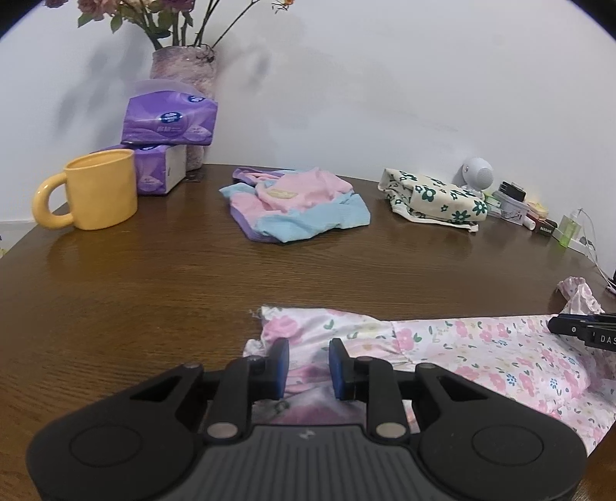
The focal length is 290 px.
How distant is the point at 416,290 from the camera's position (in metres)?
0.265

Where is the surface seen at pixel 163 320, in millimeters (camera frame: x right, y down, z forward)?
(-100, 28, 180)

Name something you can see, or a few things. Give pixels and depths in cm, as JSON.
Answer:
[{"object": "floral garment", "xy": [481, 351], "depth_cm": 19.7}, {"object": "brown wooden counter", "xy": [193, 278], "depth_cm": 22.4}]

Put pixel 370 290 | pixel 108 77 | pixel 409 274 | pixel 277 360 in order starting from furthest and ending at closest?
pixel 108 77 > pixel 409 274 > pixel 370 290 > pixel 277 360

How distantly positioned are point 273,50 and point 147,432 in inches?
24.88

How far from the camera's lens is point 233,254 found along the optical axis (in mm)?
264

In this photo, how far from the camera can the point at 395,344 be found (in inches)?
7.10

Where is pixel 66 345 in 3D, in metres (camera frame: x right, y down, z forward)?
(-0.164, 0.044, 0.139)

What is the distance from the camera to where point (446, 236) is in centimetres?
40.6

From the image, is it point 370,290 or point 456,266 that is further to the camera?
point 456,266

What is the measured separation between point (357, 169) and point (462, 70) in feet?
1.257

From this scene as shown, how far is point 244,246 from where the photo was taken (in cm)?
27.8

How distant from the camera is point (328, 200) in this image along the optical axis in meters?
0.379

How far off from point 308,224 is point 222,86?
416mm

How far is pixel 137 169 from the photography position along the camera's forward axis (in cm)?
32.1

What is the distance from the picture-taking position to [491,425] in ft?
0.177

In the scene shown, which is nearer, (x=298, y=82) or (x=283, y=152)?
(x=298, y=82)

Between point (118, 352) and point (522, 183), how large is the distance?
979 mm
